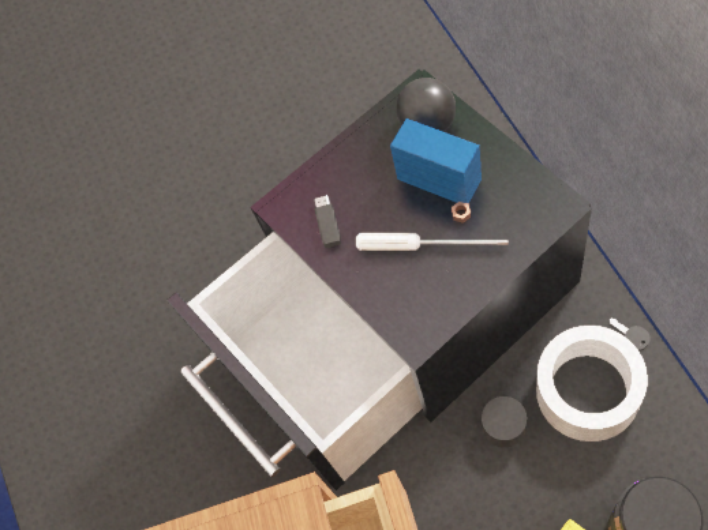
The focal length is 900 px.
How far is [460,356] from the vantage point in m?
0.836

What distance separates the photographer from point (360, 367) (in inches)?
37.14

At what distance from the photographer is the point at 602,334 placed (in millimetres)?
878

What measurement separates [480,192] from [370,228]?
0.108 metres

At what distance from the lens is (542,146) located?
1.930m

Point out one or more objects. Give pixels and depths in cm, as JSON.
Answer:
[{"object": "ball", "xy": [427, 104], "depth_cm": 82.7}, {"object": "plug", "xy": [326, 222], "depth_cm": 84.0}]

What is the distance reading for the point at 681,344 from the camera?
1.701 meters

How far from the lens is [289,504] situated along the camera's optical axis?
618 mm

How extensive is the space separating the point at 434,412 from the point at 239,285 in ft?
0.762

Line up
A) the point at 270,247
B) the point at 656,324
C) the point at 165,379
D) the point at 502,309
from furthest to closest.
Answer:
the point at 656,324
the point at 165,379
the point at 270,247
the point at 502,309

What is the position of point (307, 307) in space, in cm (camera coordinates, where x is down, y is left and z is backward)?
(4.6, 5.0, -98.3)

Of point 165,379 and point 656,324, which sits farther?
point 656,324

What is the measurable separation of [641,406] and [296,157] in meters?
0.489

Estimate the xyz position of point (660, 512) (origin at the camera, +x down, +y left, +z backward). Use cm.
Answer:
(21.1, -26.0, -74.8)

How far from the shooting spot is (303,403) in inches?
36.85

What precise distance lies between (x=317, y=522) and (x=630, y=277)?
1327 mm

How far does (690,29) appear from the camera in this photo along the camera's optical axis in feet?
3.756

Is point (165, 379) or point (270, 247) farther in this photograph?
point (165, 379)
